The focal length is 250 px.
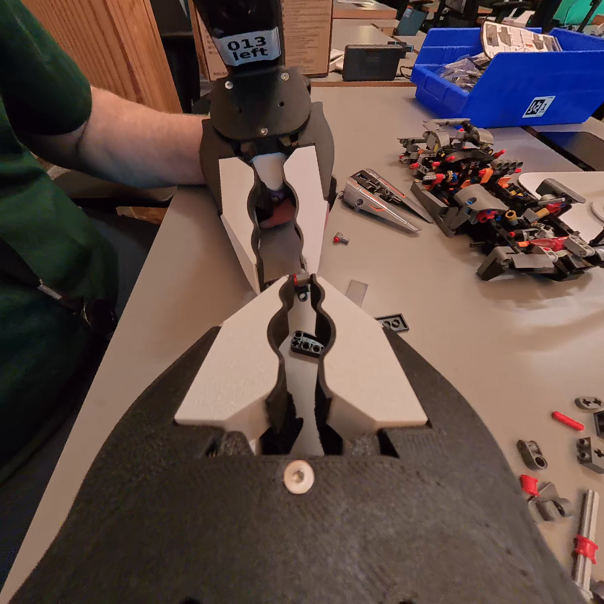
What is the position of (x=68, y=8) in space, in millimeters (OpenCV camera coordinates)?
(-392, -493, 426)

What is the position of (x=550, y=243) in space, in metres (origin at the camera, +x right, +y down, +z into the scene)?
(0.195, -0.046, 0.199)

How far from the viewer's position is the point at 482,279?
0.789 ft

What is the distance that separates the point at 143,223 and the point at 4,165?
0.642 ft

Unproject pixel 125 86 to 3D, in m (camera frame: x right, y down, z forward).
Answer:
(-0.352, -0.430, 0.505)

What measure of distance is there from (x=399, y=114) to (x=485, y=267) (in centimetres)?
43.2

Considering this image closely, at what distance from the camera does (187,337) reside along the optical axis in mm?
200

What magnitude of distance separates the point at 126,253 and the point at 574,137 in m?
0.750

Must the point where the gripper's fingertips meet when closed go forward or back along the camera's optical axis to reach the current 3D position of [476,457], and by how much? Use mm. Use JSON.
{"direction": "back", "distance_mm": 96}

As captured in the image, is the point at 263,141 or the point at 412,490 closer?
the point at 412,490

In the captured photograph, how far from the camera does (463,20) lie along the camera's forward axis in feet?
5.794

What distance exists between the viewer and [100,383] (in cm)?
17.7

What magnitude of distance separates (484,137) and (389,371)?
0.383 metres

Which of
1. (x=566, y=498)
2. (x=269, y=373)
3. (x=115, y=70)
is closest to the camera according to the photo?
(x=269, y=373)

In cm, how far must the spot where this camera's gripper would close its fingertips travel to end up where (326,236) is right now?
13.9

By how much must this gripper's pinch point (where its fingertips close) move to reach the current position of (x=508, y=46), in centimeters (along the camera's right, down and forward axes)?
(39.9, -48.1, 33.9)

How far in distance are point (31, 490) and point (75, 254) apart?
20.1 cm

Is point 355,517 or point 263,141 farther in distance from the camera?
point 263,141

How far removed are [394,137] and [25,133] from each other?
492 mm

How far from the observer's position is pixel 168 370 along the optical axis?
7.7 centimetres

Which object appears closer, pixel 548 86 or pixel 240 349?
pixel 240 349

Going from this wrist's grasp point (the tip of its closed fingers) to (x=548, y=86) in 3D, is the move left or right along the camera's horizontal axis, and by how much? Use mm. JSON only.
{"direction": "right", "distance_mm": 403}

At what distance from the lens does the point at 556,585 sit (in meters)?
0.041

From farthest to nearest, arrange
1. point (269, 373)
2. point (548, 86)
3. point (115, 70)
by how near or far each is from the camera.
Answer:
point (115, 70), point (548, 86), point (269, 373)

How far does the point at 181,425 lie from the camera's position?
0.205 ft

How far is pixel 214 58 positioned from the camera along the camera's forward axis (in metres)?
0.536

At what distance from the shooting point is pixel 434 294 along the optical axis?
229 mm
